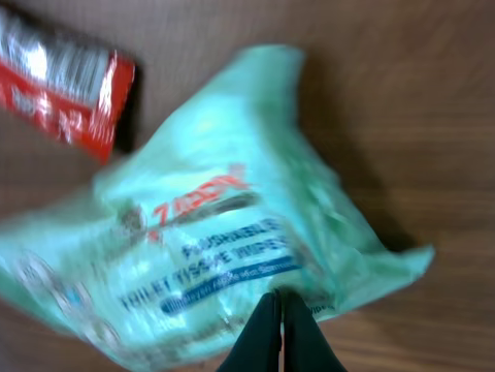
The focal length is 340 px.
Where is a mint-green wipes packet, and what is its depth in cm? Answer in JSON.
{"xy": [203, 238], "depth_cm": 9.2}
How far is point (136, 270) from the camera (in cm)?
10.0
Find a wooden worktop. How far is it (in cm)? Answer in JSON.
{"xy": [492, 123], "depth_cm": 8.2}
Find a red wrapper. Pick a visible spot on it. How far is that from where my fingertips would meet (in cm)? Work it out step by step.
Where the fingertips would meet: at (281, 308), depth: about 9.5 cm
Red wrapper: at (44, 76), depth: about 9.6 cm
Forward = object depth - fingertip depth = 9.6 - 9.5 = 0.1 cm
Right of the fingertips: about -6.8 cm
Down from the fingertips: about -6.6 cm
Distance = sqrt(forward^2 + right^2 + down^2) = sqrt(0.1^2 + (-6.8)^2 + (-6.6)^2) = 9.5 cm
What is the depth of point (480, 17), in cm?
7.4
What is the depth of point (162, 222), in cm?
9.4
